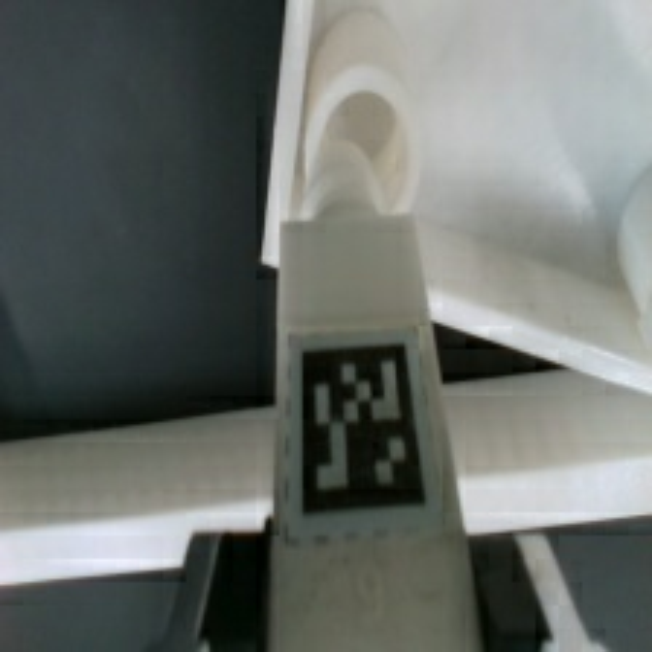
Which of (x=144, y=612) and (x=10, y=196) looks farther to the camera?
(x=144, y=612)

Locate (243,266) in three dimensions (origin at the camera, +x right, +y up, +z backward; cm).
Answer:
(-3.4, 1.2, -17.8)

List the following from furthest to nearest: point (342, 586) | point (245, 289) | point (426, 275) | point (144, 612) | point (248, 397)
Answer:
point (144, 612) → point (248, 397) → point (245, 289) → point (426, 275) → point (342, 586)

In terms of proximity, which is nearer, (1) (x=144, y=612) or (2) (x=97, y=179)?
(2) (x=97, y=179)

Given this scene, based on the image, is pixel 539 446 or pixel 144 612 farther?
pixel 144 612

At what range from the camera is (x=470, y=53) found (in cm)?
14.5

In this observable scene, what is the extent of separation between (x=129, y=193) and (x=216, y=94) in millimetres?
41

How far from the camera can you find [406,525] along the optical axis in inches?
2.65

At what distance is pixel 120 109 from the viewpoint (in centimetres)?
15.5

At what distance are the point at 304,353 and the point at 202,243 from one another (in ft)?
0.349

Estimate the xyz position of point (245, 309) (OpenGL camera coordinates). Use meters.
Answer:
(-0.034, 0.002, -0.186)

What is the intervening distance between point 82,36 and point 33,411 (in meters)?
0.109

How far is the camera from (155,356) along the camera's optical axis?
0.195 metres

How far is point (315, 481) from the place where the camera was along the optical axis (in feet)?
0.230

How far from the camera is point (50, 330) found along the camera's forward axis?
18.9cm

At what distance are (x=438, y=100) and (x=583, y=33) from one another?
4.5cm

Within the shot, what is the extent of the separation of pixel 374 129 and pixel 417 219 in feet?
0.089

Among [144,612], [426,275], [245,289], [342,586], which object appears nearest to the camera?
[342,586]

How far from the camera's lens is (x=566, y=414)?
0.613 ft

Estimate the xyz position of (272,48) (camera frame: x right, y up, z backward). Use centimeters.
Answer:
(-1.9, 4.9, -14.8)

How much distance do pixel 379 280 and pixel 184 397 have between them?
140 mm

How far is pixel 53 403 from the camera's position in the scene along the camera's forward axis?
204 mm

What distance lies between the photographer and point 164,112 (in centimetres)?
15.6
